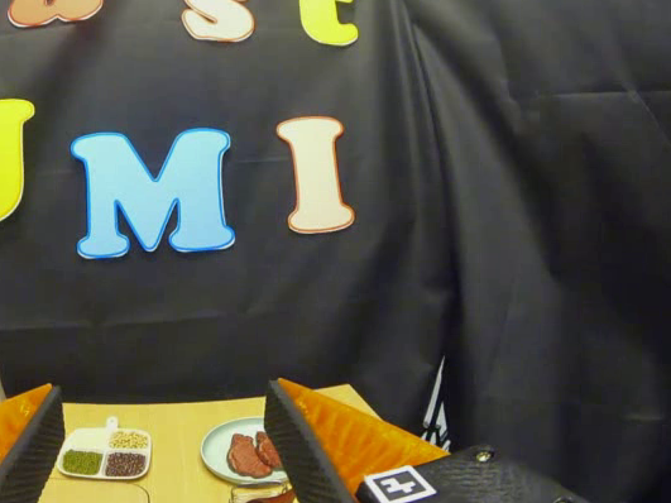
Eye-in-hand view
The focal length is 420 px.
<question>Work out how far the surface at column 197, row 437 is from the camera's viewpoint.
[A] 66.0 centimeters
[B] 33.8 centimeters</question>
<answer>A</answer>
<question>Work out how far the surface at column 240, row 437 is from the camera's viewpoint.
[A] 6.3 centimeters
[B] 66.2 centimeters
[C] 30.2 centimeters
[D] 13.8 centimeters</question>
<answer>B</answer>
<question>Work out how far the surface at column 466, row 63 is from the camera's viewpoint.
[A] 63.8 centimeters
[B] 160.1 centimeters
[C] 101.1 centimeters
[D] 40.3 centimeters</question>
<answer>C</answer>
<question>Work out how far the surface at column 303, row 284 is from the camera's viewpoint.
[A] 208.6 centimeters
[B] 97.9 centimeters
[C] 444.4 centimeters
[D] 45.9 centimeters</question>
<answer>B</answer>
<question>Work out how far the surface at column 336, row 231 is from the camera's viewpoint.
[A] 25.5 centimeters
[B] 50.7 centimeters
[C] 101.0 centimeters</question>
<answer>C</answer>
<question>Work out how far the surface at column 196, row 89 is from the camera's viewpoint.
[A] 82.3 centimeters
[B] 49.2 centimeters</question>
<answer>A</answer>
